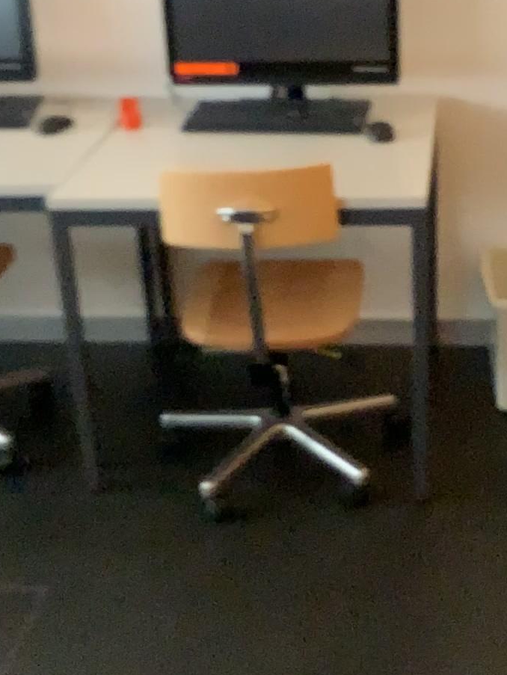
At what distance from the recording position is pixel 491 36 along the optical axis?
120 inches

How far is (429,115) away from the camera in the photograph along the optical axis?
9.08ft

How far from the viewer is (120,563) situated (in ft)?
8.53

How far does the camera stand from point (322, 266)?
282cm

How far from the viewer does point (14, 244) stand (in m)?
3.07

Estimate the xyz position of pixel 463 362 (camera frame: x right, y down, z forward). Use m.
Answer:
(0.59, 0.07, 3.43)

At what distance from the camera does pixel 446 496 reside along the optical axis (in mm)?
2751

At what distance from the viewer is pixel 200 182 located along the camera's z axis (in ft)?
8.12

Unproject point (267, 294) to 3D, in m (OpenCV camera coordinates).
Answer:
(0.03, -0.10, 2.83)

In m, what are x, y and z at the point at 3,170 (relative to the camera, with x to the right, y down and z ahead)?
(-0.57, -0.38, 2.77)

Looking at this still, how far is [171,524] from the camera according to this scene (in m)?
2.72

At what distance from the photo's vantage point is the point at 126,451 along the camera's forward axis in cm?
300
